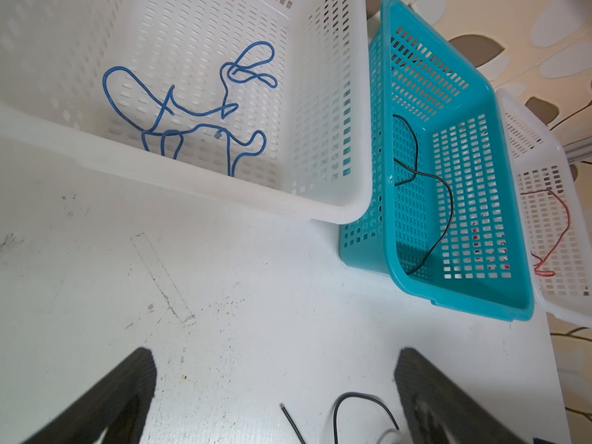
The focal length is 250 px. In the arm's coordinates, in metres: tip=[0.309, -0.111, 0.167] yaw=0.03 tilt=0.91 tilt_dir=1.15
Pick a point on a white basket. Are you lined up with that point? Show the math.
White basket: at (24, 56)
Going straight down, the gripper lands at: (193, 331)
Offset right in the image: about -0.126 m
Offset up in the image: about 0.148 m
Image right, in the arm's axes = (cos(yaw), sin(yaw)) = (cos(0.03), sin(0.03)) = (1.000, 0.030)
Image up, in the arm's axes = (-sin(yaw), cos(yaw)) = (-0.030, 1.000)
Move = offset right * image right + offset up * image up = -0.126 * (1.000, 0.030) + 0.148 * (-0.030, 1.000) = (-0.130, 0.144) m
New position = tip + move = (0.309, -0.111) + (-0.130, 0.144) = (0.179, 0.033) m
Distance to move = sqrt((-0.130)^2 + 0.144^2) = 0.194 m
Lined up (within 0.02 m)? 0.194 >= 0.02, so no
